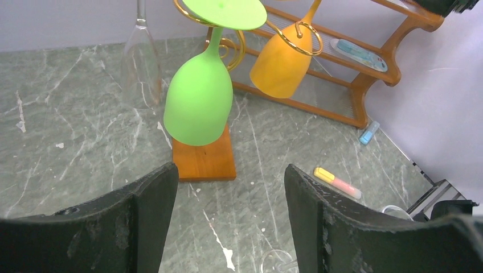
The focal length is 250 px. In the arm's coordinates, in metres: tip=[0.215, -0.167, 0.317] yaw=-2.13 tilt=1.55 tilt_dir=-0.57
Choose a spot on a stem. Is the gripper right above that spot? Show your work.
Stem: at (212, 50)
Spot straight below the gripper: (178, 264)
Error right in the image ≈ -0.019 m (as if seen from straight overhead; perspective puts the point's pixel right of the landing spot)
Error up in the image ≈ 0.139 m
Image right, in the arm's axes = (cos(yaw), sin(yaw)) = (cos(-2.13), sin(-2.13)) = (-0.531, -0.848)
Image up, in the arm's axes = (-sin(yaw), cos(yaw)) = (0.848, -0.531)
Move = error right × image right + error up × image up = -0.019 × (-0.531, -0.848) + 0.139 × (0.848, -0.531) = (0.128, -0.058) m
Target = tip + move = (0.215, -0.167) + (0.128, -0.058) = (0.343, -0.225) m
Distance to move = √(0.128² + (-0.058)²) = 0.141 m
Lined up (within 0.02 m)? 0.141 ≥ 0.02, so no
